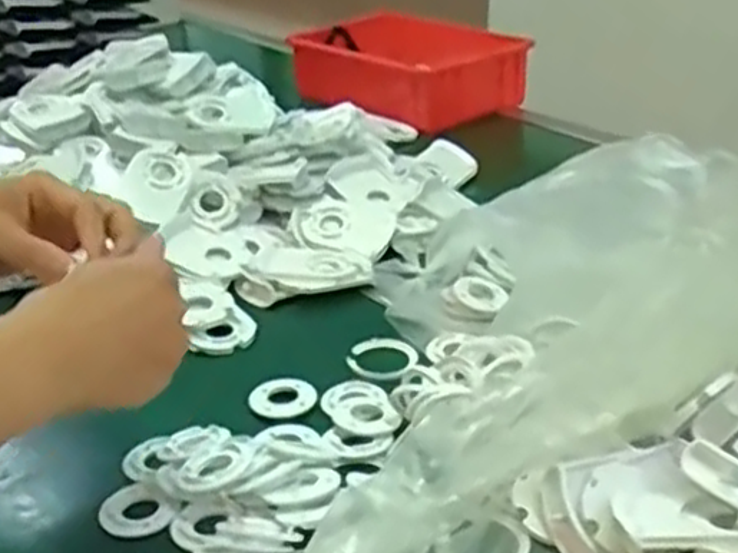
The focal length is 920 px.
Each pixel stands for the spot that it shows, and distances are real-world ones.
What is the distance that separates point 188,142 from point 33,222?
1.202 ft

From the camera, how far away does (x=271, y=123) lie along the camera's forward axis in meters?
0.93

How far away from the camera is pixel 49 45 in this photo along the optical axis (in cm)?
116.7

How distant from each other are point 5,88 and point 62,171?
0.35 metres

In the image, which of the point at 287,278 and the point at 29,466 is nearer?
the point at 29,466

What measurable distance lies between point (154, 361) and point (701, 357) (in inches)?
11.54

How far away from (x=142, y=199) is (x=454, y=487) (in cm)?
46.6

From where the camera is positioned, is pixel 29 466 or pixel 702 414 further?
pixel 29 466

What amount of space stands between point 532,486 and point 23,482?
31.5 cm

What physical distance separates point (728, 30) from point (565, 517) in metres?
1.49

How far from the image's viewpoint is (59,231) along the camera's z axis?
55.2cm

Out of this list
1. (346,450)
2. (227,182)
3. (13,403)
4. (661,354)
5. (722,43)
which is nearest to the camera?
(13,403)

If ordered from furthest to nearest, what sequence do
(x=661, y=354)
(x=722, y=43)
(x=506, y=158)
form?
(x=722, y=43) > (x=506, y=158) > (x=661, y=354)

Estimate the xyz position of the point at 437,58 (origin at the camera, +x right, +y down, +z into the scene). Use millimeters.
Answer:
(93, -295, 1250)

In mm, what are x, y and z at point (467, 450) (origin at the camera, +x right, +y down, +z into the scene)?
(52, 92, 481)

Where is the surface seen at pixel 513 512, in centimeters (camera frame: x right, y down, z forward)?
(8.1, 13.1, 50.7)

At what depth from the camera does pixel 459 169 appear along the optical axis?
1.01 metres

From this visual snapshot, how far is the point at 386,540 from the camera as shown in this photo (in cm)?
45.2

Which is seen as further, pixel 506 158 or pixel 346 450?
pixel 506 158

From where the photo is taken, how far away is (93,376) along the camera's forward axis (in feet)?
1.47

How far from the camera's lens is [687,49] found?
1.77m

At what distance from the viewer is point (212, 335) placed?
718mm

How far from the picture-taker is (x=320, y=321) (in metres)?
0.77
